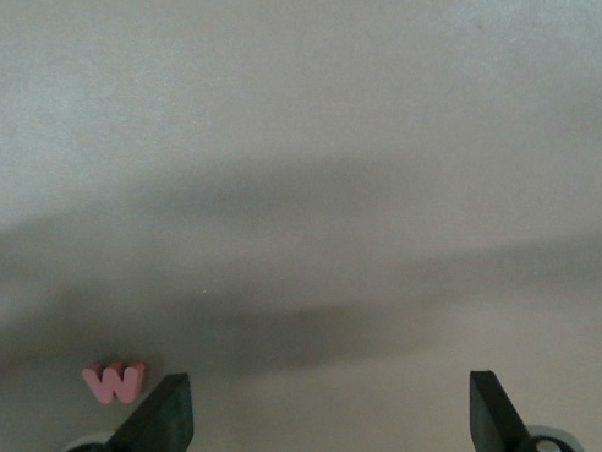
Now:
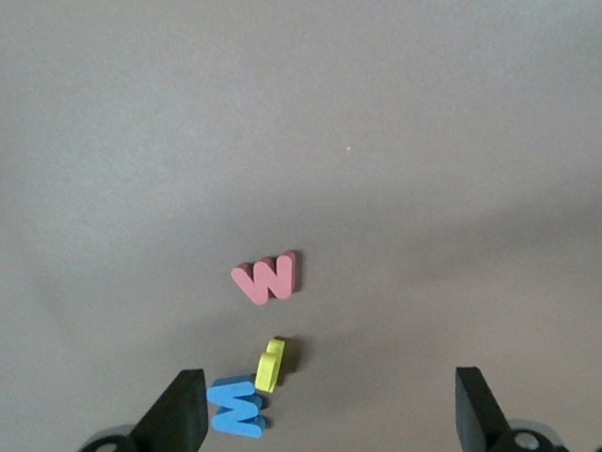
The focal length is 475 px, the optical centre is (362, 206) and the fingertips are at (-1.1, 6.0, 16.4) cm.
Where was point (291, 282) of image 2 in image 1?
[136, 389]
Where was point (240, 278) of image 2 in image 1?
[90, 378]
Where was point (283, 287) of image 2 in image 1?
[127, 392]
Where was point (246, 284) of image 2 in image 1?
[95, 384]
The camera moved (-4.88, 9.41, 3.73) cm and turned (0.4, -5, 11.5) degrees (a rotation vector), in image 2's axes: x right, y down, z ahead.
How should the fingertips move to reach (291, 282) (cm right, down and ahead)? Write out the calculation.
Match in image 1: (136, 389)
Lens distortion: small
Corrected for the turn = (136, 389) rotated by (-0.4, 5, -11.5) degrees = (224, 423)
Parallax in y = 423 - 282 = 141 px
Pixels from centre = 423 - 206 = 217 px
Depth = (focal length * move down - pixels from centre * move ahead) / parallax = (475 * 9.41 - 217 * 3.73) / 141 = (4469.75 - 809.41) / 141 = 3660.34 / 141 = 26.0 cm
Right of the camera = (x - centre x) * depth / focal length = (291 - 362) * 26.0 / 475 = -3.9 cm
Down from the camera = (y - centre y) * depth / focal length = (282 - 206) * 26.0 / 475 = 4.2 cm
From the fingertips = (right, down, depth) - fingertips = (-3.9, 4.2, 26.0) - (-1.1, 6.0, 16.4) = (-2.8, -1.8, 9.6) cm
Would the fingertips close on that exact spot? no
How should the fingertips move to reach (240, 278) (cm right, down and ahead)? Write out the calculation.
Match in image 1: (90, 378)
Lens distortion: small
Corrected for the turn = (90, 378) rotated by (-0.4, 5, -11.5) degrees = (179, 419)
Parallax in y = 419 - 278 = 141 px
Pixels from centre = 419 - 206 = 213 px
Depth = (focal length * move down - pixels from centre * move ahead) / parallax = (475 * 9.41 - 213 * 3.73) / 141 = (4469.75 - 794.49) / 141 = 3675.26 / 141 = 26.1 cm
Right of the camera = (x - centre x) * depth / focal length = (240 - 362) * 26.1 / 475 = -6.7 cm
Down from the camera = (y - centre y) * depth / focal length = (278 - 206) * 26.1 / 475 = 4.0 cm
From the fingertips = (right, down, depth) - fingertips = (-6.7, 4.0, 26.1) - (-1.1, 6.0, 16.4) = (-5.6, -2.0, 9.7) cm
Would the fingertips close on that exact spot? no
